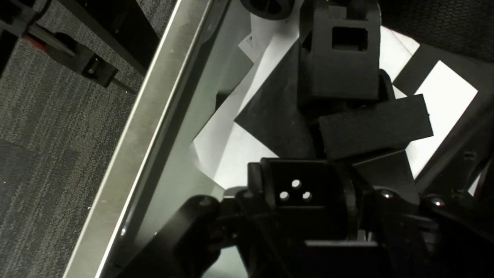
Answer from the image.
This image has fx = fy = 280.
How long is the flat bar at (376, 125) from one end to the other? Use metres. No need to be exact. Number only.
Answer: 0.08
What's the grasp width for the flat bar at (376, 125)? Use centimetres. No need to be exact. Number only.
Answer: 3
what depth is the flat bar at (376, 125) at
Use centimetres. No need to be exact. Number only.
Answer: 19
